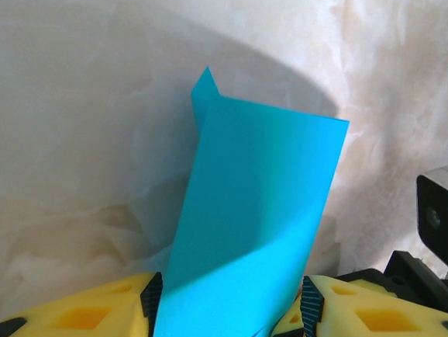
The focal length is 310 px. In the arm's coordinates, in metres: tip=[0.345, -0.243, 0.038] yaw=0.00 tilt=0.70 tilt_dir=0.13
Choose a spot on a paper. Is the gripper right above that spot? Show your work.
Paper: at (212, 310)
Going straight down, the gripper lands at: (218, 276)
Error right in the image: about -0.002 m
Error up in the image: about -0.014 m
Image right, in the arm's axes = (cos(yaw), sin(yaw)) = (cos(0.00), sin(0.00)) = (1.000, 0.000)
Image up, in the arm's axes = (-sin(yaw), cos(yaw)) = (0.000, 1.000)
Move = error right * image right + error up * image up = -0.002 * (1.000, 0.000) + (-0.014) * (0.000, 1.000) = (-0.002, -0.014) m
Target = tip + move = (0.345, -0.243) + (-0.002, -0.014) = (0.343, -0.257) m
Length of the move = sqrt((-0.002)^2 + (-0.014)^2) = 0.014 m
Lined up (within 0.02 m)? 0.014 < 0.02, so yes
